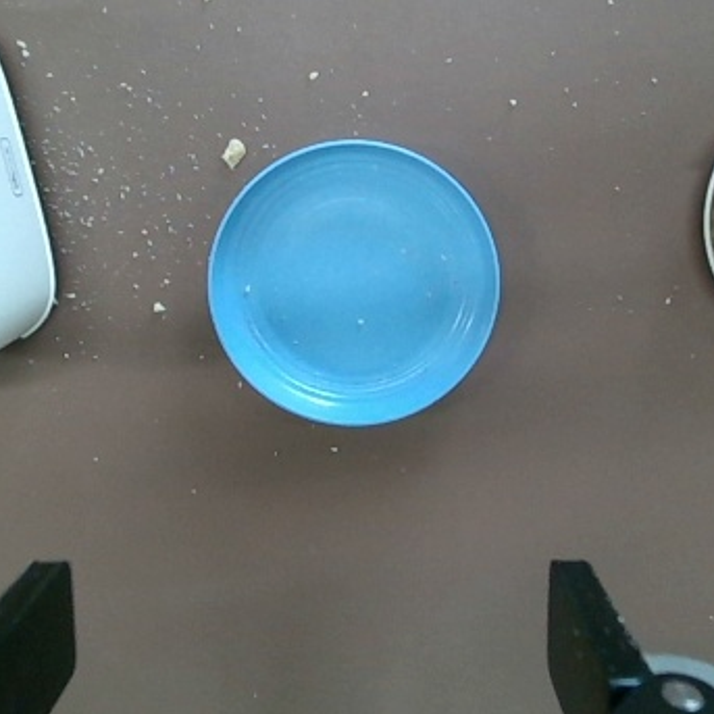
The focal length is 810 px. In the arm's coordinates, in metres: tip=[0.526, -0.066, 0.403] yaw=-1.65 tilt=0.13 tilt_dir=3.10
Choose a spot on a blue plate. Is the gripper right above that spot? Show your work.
Blue plate: at (354, 273)
Going straight down, the gripper lands at: (347, 239)
Error right in the picture ~ 0.005 m
Error up in the picture ~ -0.025 m
Picture right, in the arm's axes = (cos(yaw), sin(yaw)) = (cos(-1.65), sin(-1.65)) = (-0.079, -0.997)
Picture up, in the arm's axes = (-sin(yaw), cos(yaw)) = (0.997, -0.079)
Move = error right * picture right + error up * picture up = 0.005 * (-0.079, -0.997) + (-0.025) * (0.997, -0.079) = (-0.025, -0.003) m
New position = tip + move = (0.526, -0.066) + (-0.025, -0.003) = (0.501, -0.069) m
Distance to move = sqrt((-0.025)**2 + (-0.003)**2) = 0.025 m
Lined up (within 0.02 m)? 0.025 >= 0.02, so no
